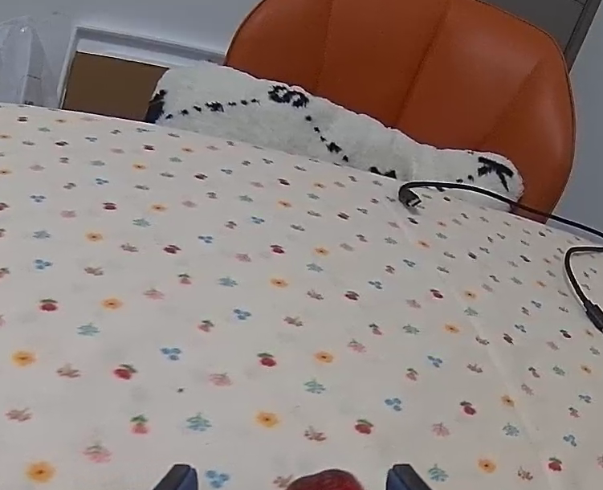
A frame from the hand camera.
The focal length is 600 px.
### Say the depth of the spot at 20,111. (Unit: mm)
367 mm

### Guess how far the spot at 297,38 is from the lens. (Unit: mm)
770 mm

### Compared with the spot at 103,289, is the spot at 576,79 closer to the camera? Reply YES or NO.
NO

### The spot at 103,38 is less than 1000 mm from camera, true? Reply YES or NO.
NO

### Estimate depth: the spot at 572,214. (Unit: mm)
1515 mm

